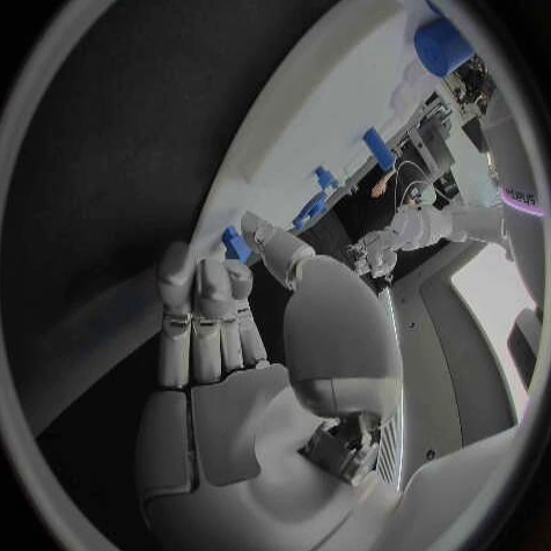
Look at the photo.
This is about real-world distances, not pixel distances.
point-to-point distance point 152,284–point 217,242:
63 mm
point 141,278 z distance from camera:
85 mm
depth to point 272,215:
183 mm
point 217,242 depth estimate:
131 mm
nearer to lens (point 207,235 / point 132,270):
Point 132,270
d(point 272,215, point 141,278):
146 mm
point 152,284 distance from lens:
101 mm
point 313,169 distance to camera:
114 mm
